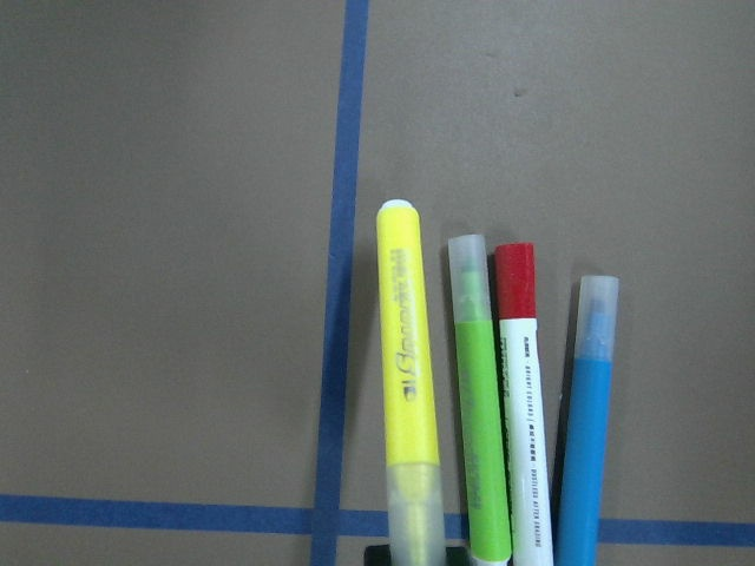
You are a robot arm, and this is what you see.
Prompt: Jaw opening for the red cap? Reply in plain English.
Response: 1.5 centimeters

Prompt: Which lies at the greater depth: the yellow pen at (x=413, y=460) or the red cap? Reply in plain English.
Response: Farther: the red cap

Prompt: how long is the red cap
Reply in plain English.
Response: around 3.1 centimeters

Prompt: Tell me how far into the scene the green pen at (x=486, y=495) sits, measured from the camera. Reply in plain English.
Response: 21.5 centimeters, roughly.

